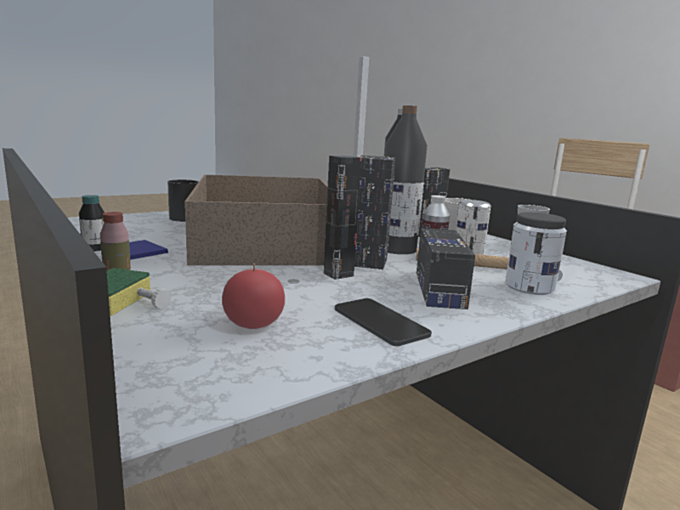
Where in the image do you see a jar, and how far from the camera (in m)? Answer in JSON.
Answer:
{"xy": [535, 252], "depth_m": 0.834}

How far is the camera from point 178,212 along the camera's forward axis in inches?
49.28

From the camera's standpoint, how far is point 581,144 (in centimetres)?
255.4

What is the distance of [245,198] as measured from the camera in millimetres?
1286

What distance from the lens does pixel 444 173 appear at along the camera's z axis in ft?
4.017

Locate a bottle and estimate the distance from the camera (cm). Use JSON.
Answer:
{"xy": [115, 241], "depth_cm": 79.1}

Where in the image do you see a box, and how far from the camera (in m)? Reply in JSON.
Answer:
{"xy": [444, 269], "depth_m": 0.755}

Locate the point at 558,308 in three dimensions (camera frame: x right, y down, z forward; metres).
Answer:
(0.356, 0.088, 0.797)

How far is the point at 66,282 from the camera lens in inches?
15.12

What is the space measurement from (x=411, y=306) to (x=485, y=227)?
0.352 meters

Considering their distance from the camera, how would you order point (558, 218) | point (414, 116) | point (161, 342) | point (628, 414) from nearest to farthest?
1. point (161, 342)
2. point (558, 218)
3. point (414, 116)
4. point (628, 414)

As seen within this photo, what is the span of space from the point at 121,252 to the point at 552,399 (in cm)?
109.2

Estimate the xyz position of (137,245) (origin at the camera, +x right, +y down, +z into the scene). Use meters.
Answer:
(-0.410, -0.020, 0.991)

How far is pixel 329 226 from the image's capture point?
871 millimetres

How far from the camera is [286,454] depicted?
1339mm

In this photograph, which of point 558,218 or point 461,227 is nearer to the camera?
point 558,218

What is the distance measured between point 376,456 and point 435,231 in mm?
758

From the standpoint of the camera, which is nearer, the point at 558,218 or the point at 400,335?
the point at 400,335

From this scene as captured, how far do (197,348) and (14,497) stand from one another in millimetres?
916

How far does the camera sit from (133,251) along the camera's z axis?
3.114 ft
